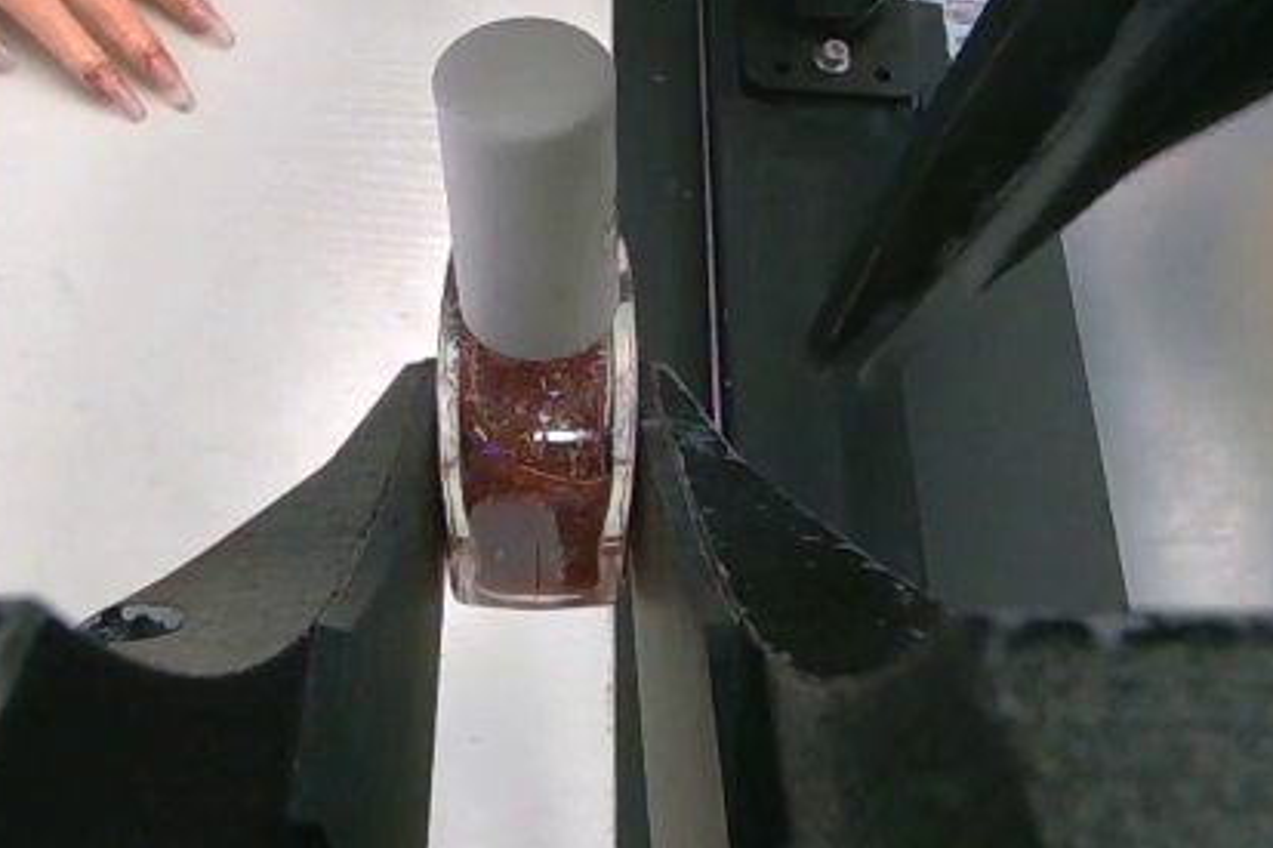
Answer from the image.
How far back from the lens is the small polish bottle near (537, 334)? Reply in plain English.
The photo places the small polish bottle near (537, 334) at a depth of 12.1 cm.

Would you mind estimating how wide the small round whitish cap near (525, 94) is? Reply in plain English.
The true width of the small round whitish cap near (525, 94) is 1.5 cm.

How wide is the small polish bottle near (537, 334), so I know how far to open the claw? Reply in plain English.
To fit around the small polish bottle near (537, 334), the fingers should spread 2.0 cm.

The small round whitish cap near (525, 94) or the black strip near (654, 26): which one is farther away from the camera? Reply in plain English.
Of the pair the small round whitish cap near (525, 94) and the black strip near (654, 26), the one farther out is the black strip.

